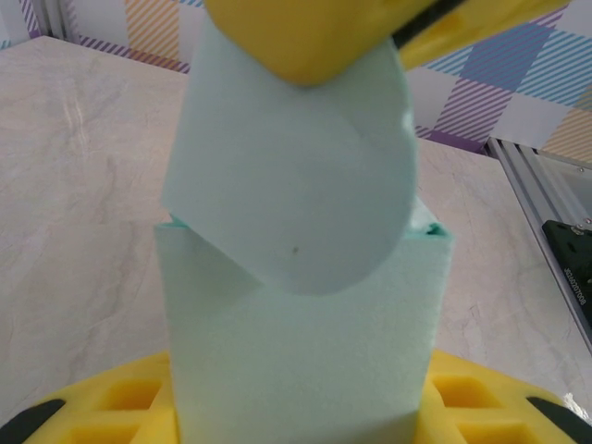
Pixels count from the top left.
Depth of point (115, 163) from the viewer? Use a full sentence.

The distance between the lens and point (115, 163) is 35.6 centimetres.

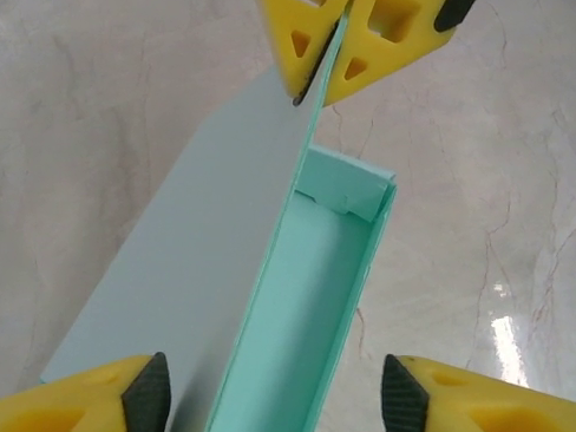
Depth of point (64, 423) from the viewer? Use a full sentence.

The distance between the lens and point (64, 423) is 7.0 centimetres.

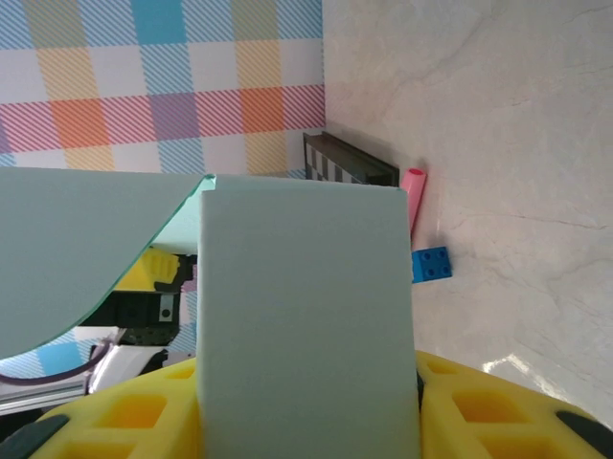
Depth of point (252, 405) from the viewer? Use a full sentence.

The distance between the lens and point (252, 405) is 6.6 centimetres.

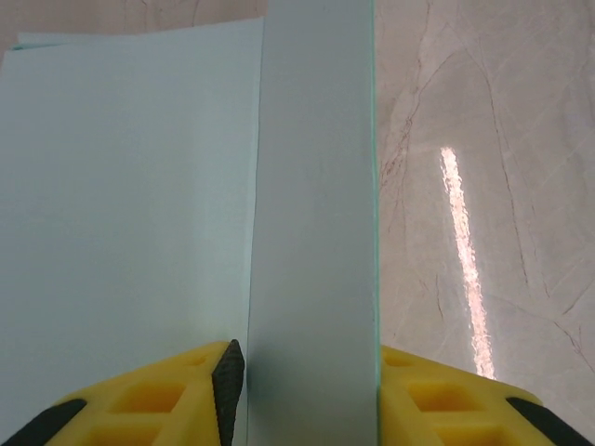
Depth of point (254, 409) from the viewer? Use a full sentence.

The distance between the lens and point (254, 409) is 8.6 centimetres.

